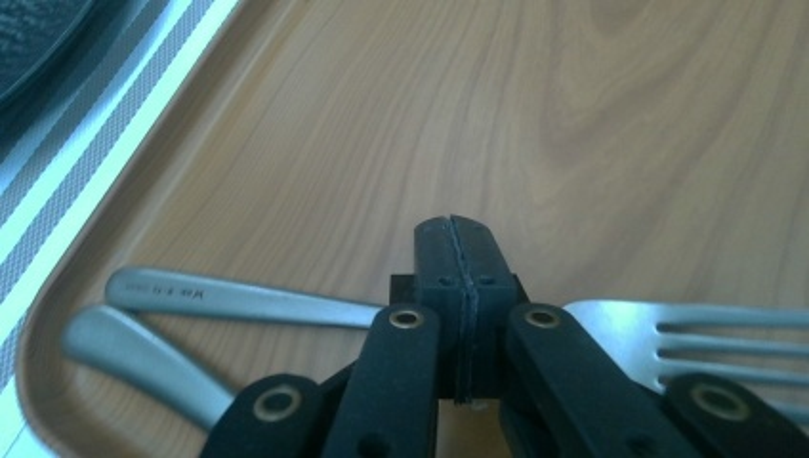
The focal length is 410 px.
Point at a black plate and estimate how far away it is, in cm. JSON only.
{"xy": [41, 23], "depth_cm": 17.4}
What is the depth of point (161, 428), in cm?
11.2
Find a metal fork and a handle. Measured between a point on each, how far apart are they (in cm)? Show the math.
Metal fork: at (642, 331), depth ≈ 8.1 cm
Handle: at (107, 340), depth ≈ 11.8 cm
Difference across the image ≈ 13.3 cm
Depth difference = 11.8 − 8.1 = 3.7 cm
Straight-line distance = √(difference across the image² + depth difference²) = √(13.3² + 3.7²) = 13.8 cm
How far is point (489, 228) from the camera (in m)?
0.114
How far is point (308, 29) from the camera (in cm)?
15.5
